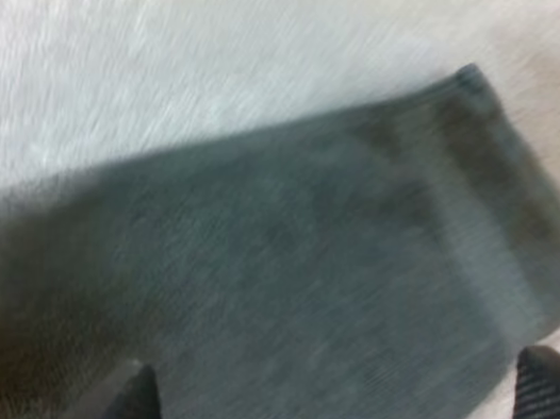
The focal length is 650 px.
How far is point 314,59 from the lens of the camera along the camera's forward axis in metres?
0.292

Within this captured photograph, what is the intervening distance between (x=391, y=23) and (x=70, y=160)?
182 millimetres

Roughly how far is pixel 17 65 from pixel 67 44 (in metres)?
0.020

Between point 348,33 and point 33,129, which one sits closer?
point 33,129

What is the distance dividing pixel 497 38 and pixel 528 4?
0.169ft

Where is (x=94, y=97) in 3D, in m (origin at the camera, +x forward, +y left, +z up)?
(0.235, 0.066, 0.040)

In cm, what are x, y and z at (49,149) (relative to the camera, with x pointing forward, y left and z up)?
(22.1, 7.7, 2.0)

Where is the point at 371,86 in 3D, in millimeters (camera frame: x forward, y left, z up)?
(306, -43, 58)

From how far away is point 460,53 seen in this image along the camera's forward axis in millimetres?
350

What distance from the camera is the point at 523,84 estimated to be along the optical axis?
1.219 feet

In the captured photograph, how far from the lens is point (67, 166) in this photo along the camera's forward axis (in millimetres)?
222

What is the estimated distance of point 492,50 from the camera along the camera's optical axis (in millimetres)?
366

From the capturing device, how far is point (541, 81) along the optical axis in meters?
0.383

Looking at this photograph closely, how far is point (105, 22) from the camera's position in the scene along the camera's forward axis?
9.70 inches

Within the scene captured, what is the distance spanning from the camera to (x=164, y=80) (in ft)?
0.823

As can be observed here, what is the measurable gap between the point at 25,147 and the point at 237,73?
0.298ft

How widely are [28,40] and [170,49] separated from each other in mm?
52

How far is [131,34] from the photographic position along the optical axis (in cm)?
25.0

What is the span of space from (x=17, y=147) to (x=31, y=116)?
12 millimetres
